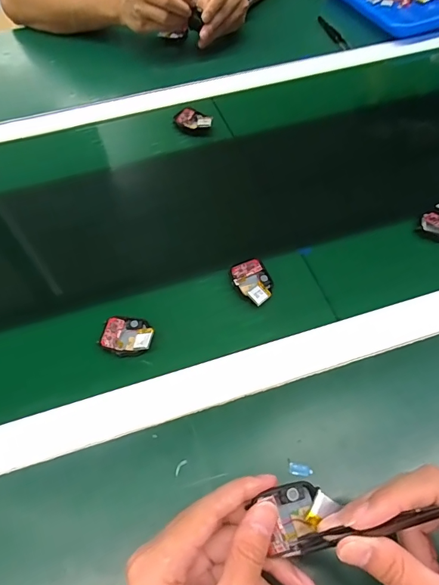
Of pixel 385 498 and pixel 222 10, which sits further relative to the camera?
pixel 222 10

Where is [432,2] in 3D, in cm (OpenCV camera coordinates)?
(39.4, -53.8, 76.2)

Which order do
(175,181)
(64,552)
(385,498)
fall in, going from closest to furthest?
(385,498) → (64,552) → (175,181)

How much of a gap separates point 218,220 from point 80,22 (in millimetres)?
441

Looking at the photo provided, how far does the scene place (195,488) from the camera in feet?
1.065

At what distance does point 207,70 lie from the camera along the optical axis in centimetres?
66.5

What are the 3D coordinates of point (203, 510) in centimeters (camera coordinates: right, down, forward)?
(-0.9, 12.8, 24.2)

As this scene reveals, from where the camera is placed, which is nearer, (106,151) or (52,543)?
(52,543)

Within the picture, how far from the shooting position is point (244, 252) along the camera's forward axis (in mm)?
539

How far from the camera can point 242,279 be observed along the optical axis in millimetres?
422

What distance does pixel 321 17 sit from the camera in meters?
0.716

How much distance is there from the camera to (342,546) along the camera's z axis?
22.3cm

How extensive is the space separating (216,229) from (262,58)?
1.086 ft

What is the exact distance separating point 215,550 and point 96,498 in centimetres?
11.2

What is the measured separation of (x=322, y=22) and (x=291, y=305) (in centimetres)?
56.7

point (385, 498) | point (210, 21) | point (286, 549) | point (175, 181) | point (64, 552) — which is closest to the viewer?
point (385, 498)

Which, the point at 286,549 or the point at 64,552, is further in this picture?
the point at 64,552

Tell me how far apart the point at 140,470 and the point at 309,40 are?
698mm

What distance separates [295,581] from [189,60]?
2.323 feet

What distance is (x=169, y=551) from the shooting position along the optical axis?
0.225 m

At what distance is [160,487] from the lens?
0.324 meters

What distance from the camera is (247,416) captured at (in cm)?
35.2

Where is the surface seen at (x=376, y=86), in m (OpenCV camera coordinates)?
(0.454, -0.597, 1.188)
